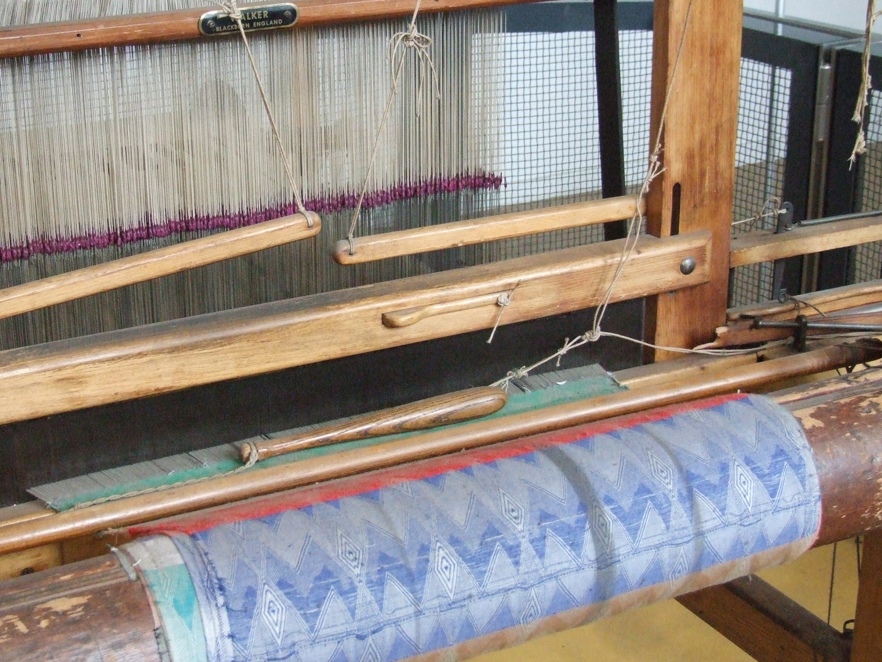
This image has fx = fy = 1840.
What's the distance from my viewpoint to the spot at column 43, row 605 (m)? 1.42 meters
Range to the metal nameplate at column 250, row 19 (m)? 1.79 meters
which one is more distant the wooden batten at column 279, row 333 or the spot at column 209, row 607 the wooden batten at column 279, row 333
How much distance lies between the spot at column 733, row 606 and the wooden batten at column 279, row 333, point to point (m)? 0.77 meters
